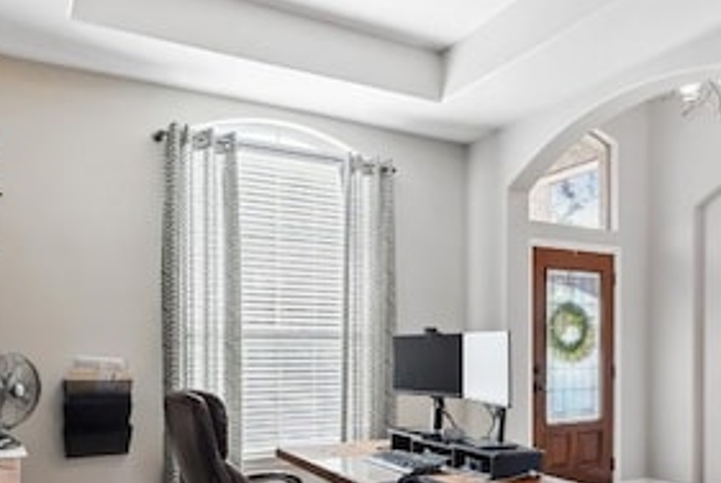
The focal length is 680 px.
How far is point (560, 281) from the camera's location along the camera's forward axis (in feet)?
18.8

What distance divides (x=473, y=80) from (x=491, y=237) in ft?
3.96

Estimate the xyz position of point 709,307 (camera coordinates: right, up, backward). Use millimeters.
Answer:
(3025, -569, -5509)

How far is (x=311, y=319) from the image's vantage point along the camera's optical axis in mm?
4572

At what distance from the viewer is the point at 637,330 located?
5.88 meters

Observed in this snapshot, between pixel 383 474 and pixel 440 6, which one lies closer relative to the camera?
pixel 383 474

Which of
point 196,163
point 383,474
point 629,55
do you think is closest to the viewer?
point 383,474

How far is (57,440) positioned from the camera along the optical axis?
3833 millimetres

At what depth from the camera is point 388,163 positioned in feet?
16.0

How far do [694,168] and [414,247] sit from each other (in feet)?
8.77

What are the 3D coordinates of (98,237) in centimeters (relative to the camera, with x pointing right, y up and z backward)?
(-146, -2, -409)

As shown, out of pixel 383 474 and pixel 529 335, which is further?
pixel 529 335

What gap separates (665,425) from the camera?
5.63 metres

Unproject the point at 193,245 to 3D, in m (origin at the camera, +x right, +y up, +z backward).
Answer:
(-0.97, -0.06, -4.24)

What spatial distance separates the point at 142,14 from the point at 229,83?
2.21ft

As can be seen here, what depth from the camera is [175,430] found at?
8.16ft

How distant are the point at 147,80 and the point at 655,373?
4707 mm

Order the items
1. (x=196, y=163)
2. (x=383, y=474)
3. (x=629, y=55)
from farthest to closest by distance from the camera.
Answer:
1. (x=196, y=163)
2. (x=629, y=55)
3. (x=383, y=474)

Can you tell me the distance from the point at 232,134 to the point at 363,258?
1139mm

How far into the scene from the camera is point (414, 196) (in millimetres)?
5043

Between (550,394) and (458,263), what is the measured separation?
149cm

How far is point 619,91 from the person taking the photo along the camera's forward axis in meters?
3.89

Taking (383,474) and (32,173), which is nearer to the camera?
(383,474)
